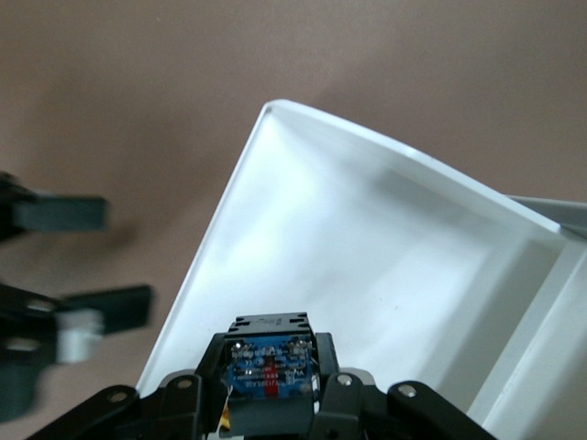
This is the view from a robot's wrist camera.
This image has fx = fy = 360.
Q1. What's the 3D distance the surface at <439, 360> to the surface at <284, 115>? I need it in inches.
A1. About 9.4 in.

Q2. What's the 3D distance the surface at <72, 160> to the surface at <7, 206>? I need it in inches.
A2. About 3.6 in.

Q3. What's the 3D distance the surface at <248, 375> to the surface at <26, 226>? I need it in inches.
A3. About 7.0 in.

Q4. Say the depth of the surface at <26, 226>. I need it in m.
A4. Depth: 0.215 m.

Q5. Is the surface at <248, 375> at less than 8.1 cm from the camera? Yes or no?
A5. no

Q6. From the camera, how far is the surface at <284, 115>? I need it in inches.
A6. Approximately 10.9 in.

